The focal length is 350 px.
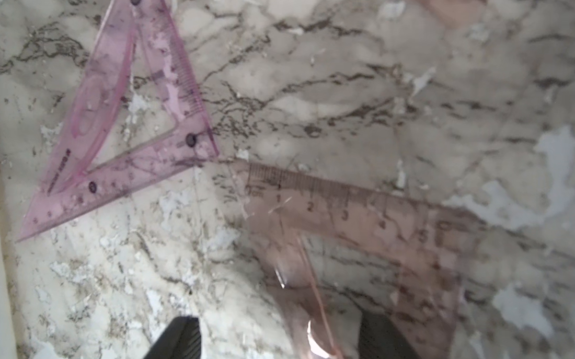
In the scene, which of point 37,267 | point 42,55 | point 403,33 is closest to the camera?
point 403,33

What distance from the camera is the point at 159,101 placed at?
11.4cm

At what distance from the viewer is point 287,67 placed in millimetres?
97

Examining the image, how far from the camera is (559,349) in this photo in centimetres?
8.9

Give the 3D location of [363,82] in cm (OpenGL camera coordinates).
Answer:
(2.0, 2.4, -9.1)

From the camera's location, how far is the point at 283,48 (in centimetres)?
9.6

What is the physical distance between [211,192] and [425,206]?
0.209 feet

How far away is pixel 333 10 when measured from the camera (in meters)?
0.089

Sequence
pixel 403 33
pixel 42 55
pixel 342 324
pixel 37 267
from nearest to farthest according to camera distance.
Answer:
pixel 403 33 → pixel 342 324 → pixel 42 55 → pixel 37 267

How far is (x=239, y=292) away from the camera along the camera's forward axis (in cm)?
11.9

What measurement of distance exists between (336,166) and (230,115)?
0.035 m

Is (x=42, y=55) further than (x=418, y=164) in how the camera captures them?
Yes

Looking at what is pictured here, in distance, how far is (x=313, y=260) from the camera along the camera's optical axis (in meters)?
0.107

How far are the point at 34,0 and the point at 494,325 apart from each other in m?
0.181

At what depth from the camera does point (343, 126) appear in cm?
9.5

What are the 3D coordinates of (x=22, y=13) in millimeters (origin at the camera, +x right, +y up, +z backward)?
(-106, 62, -129)

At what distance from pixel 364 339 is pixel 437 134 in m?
0.054

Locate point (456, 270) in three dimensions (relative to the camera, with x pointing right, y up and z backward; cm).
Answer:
(4.2, -2.1, -9.3)

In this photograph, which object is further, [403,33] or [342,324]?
[342,324]

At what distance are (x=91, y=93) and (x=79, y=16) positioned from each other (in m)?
0.026

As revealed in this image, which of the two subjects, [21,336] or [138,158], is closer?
[138,158]

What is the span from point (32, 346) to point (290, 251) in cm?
14.4

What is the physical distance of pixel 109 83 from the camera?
120mm
